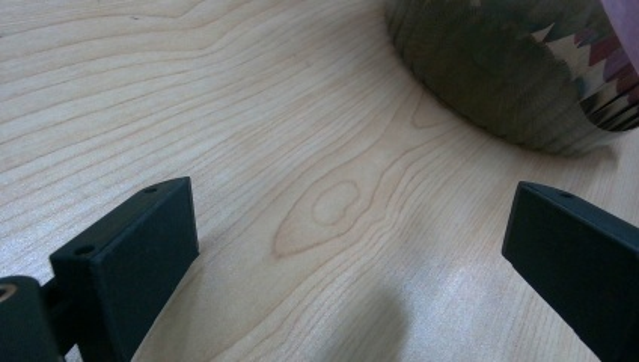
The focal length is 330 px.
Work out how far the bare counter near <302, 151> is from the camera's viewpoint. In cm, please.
13.4

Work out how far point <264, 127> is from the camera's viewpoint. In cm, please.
13.6

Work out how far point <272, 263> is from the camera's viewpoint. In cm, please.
10.6

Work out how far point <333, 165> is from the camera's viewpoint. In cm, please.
13.5

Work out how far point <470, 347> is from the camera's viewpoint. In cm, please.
10.9

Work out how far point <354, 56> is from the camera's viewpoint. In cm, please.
18.2

